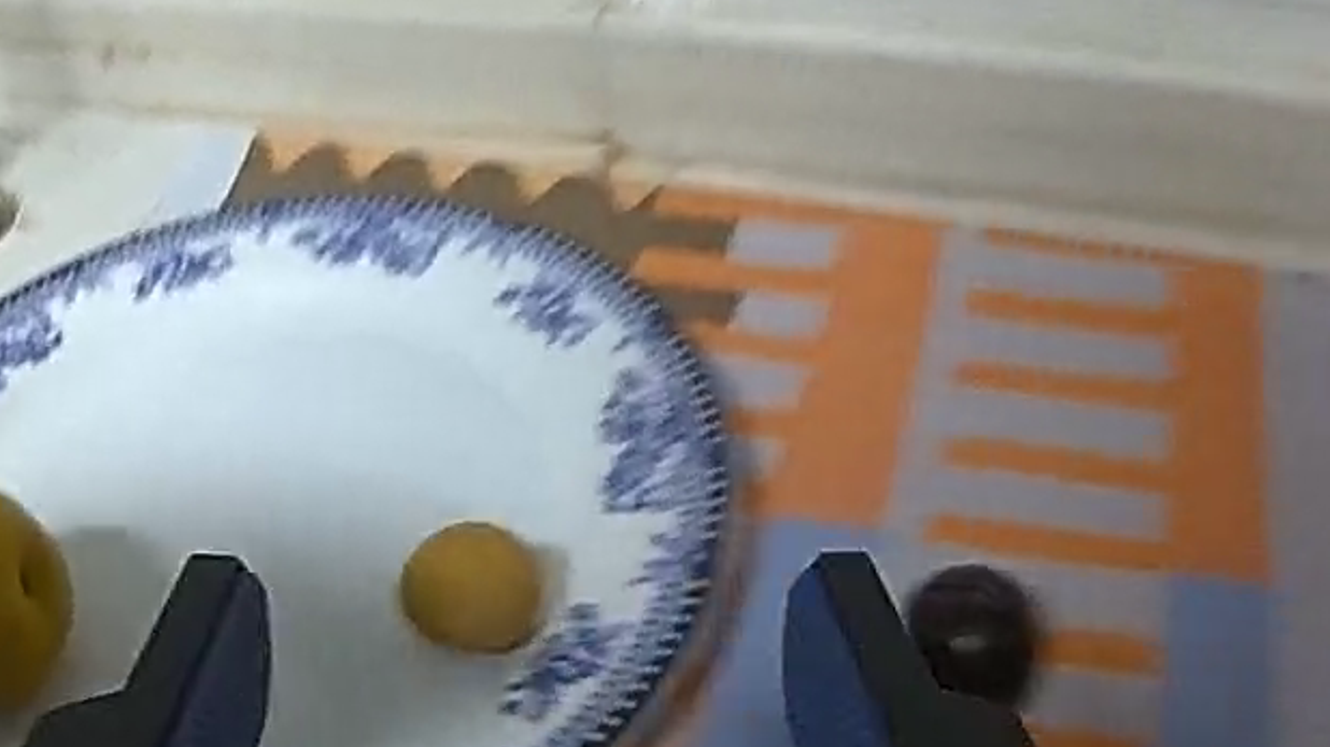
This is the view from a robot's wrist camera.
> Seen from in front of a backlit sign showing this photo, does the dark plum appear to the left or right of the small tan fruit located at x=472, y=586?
right
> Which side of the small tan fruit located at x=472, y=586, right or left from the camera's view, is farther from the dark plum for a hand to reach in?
left
